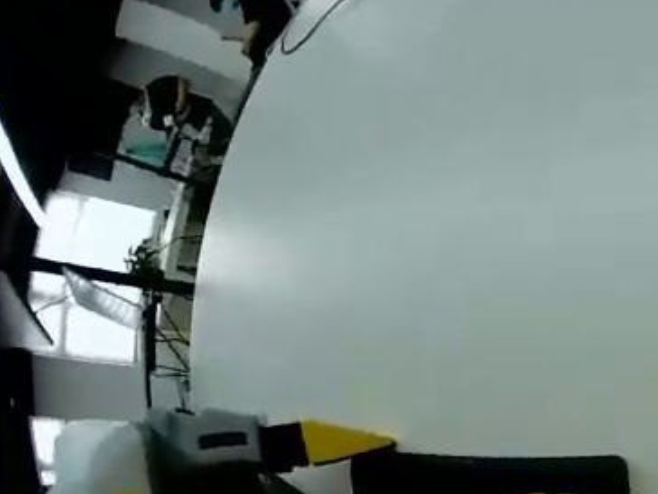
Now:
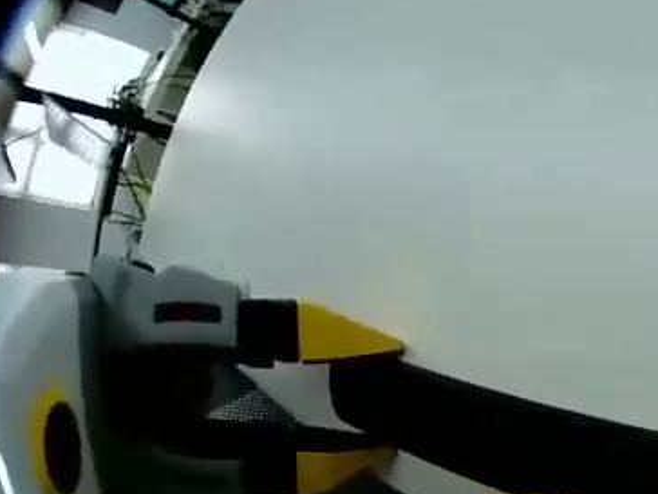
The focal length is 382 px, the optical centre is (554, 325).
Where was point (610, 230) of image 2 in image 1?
[520, 305]
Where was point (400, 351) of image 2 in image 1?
[392, 445]
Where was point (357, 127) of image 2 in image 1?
[331, 269]
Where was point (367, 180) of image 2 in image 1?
[348, 312]
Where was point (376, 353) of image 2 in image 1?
[373, 449]
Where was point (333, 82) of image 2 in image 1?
[307, 232]
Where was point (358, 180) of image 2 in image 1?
[342, 314]
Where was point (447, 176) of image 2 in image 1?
[399, 296]
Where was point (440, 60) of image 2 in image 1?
[375, 197]
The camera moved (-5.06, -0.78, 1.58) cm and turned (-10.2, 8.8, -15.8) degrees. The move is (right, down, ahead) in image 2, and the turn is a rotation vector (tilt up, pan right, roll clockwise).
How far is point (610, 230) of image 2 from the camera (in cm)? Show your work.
Same point in image 1: (520, 305)
Lens distortion: small
Corrected for the turn = (520, 305) rotated by (10.2, -8.8, 15.8) degrees = (475, 217)
Disparity in x = 475 - 610 = -135 px
Pixels from centre = 475 - 554 = -79 px
Depth = (focal length × move right - pixels from centre × move ahead) / disparity = (382 × (-5.06) - (-79) × 1.58) / (-135) = (-1932.92 - (-124.82)) / (-135) = -1808.1 / (-135) = 13.4 cm
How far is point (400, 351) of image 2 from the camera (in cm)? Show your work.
Same point in image 1: (392, 445)
Lens distortion: too large to triangulate
Depth ≈ 14.9 cm
